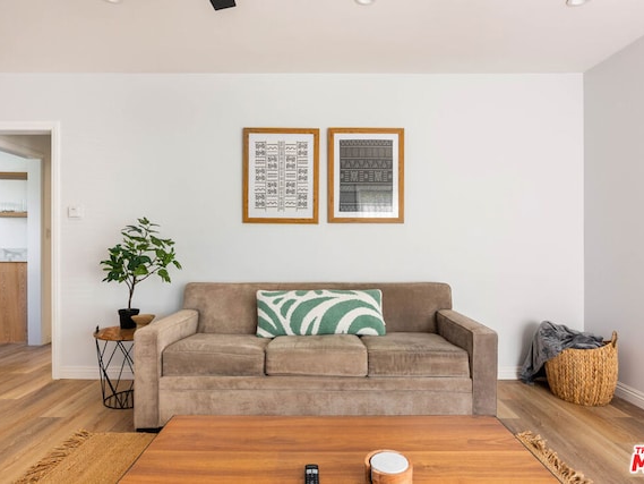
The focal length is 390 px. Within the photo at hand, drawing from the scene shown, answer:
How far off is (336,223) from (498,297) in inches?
57.2

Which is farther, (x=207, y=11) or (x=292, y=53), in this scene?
(x=292, y=53)

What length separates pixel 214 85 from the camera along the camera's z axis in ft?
10.4

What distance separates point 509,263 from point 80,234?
11.5 feet

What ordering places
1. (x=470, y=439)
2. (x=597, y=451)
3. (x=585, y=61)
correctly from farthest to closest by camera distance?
(x=585, y=61)
(x=597, y=451)
(x=470, y=439)

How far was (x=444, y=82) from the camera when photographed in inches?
125

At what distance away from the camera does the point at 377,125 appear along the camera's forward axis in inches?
125

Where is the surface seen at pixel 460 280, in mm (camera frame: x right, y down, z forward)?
(1131, 316, 3180)

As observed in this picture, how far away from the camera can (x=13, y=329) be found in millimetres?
4312

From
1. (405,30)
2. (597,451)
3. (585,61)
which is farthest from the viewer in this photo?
(585,61)

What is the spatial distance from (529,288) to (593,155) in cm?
116

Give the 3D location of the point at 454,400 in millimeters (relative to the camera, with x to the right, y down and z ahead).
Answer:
(749, 898, 2196)

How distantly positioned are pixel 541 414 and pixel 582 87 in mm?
2561

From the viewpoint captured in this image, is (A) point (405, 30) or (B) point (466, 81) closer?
(A) point (405, 30)

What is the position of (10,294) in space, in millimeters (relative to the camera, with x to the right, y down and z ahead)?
(-3463, 580, 4320)

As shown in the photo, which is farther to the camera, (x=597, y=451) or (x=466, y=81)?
(x=466, y=81)

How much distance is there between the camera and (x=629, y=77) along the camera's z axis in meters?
2.71

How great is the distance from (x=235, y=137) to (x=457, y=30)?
70.3 inches

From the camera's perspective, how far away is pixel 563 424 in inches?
92.3

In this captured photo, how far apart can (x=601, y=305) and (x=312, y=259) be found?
2251mm

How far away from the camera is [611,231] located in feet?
9.42

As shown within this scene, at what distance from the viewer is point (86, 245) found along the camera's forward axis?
317 centimetres

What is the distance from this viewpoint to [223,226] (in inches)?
124
